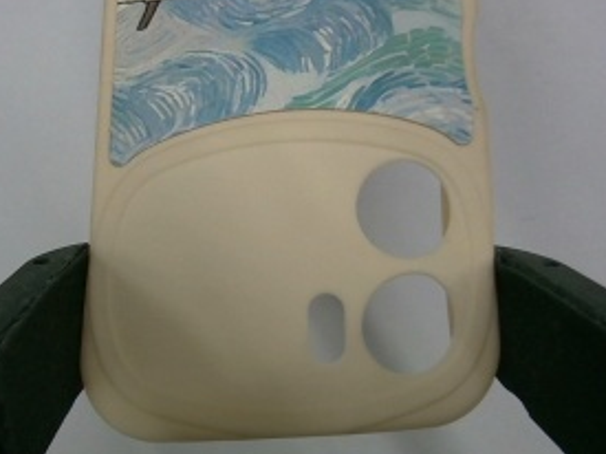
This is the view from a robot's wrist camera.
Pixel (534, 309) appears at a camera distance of 8.0 cm.
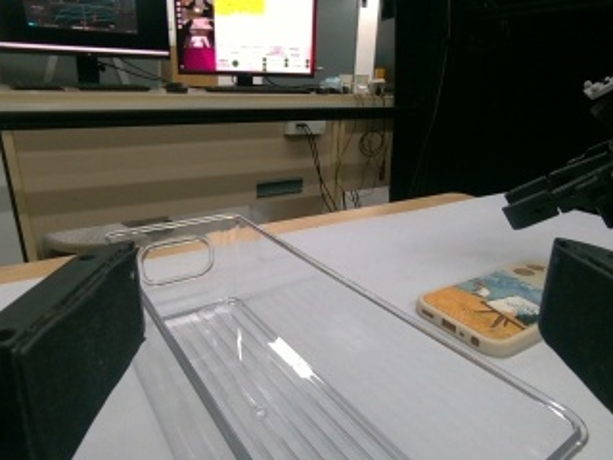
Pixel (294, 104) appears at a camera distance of 153.4 cm.
